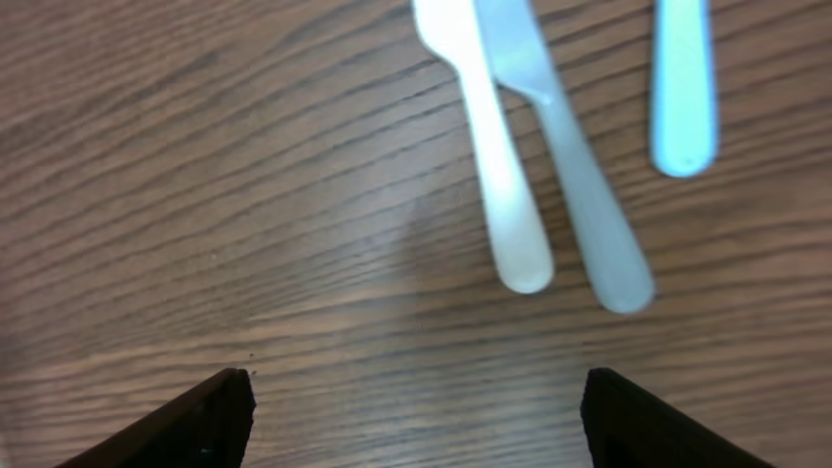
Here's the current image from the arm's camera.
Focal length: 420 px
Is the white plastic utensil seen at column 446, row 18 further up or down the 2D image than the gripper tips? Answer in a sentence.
In the 2D image, the white plastic utensil seen at column 446, row 18 appears further up.
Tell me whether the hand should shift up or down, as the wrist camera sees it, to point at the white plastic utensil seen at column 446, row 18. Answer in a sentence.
The gripper, to aim squarely at the white plastic utensil seen at column 446, row 18, must move in the image up.
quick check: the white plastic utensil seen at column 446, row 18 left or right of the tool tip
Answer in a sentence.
Compared with the jaws, the white plastic utensil seen at column 446, row 18 is off to the right.
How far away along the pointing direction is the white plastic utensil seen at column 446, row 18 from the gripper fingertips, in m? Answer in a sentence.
To be level with the white plastic utensil seen at column 446, row 18, the gripper must still advance 0.113 m.
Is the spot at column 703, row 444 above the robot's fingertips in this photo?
No.
